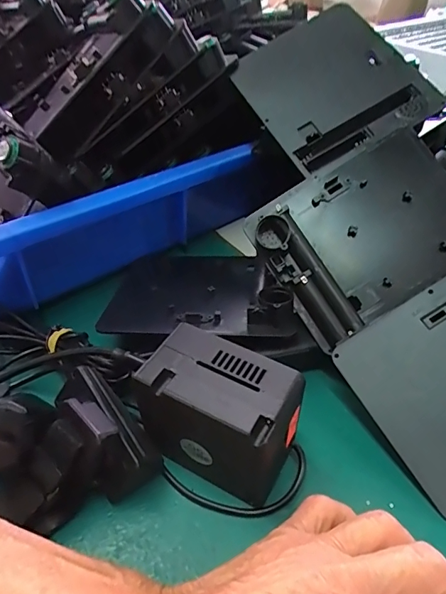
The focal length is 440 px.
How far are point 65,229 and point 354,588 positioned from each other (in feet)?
0.84

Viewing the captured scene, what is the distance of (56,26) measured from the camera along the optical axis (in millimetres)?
436

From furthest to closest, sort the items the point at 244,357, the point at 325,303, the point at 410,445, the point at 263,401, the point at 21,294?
1. the point at 21,294
2. the point at 325,303
3. the point at 410,445
4. the point at 244,357
5. the point at 263,401

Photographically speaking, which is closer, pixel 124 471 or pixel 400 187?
pixel 124 471

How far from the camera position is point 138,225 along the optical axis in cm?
34.3

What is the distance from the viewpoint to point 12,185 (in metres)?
0.29

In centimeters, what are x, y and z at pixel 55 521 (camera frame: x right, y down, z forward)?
(-8.5, 11.4, 22.3)

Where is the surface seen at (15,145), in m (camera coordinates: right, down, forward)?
(-0.131, -0.096, 0.281)

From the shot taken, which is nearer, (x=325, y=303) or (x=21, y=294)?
(x=325, y=303)

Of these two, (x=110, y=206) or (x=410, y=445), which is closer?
(x=410, y=445)

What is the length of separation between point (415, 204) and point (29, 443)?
0.28 m

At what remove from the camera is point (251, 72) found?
1.154 feet

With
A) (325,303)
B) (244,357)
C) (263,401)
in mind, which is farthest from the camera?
(325,303)

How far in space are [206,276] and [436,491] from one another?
0.20 m

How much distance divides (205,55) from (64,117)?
12.3 cm

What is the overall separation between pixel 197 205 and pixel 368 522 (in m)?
0.28

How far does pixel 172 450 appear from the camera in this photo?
0.26 meters

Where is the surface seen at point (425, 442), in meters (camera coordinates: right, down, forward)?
(0.114, 0.082, 0.250)

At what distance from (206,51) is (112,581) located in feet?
1.14

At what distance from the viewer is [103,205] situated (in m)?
0.31

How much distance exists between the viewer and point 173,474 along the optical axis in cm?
25.0

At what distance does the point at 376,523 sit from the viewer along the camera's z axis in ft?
0.64

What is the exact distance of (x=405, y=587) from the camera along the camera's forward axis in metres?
0.17
